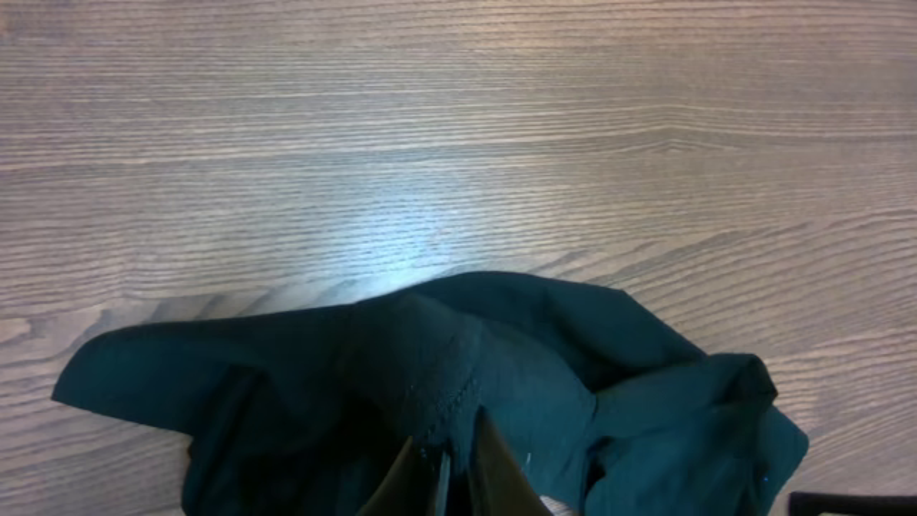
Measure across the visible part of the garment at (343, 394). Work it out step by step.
Actual size ≈ 51.0 cm
Opposite edges: (55, 394), (775, 394)
Size in the image = 775 − 55 = 720 px
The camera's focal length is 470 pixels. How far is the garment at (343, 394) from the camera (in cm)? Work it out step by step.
Distance = focal length × actual size / size in the image = 470 × 51.0 / 720 = 33.3 cm
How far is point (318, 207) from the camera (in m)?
0.324
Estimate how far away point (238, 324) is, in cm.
29.0
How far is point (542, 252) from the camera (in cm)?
37.1
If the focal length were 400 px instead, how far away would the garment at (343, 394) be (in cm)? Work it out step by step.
Distance = focal length × actual size / size in the image = 400 × 51.0 / 720 = 28.3 cm
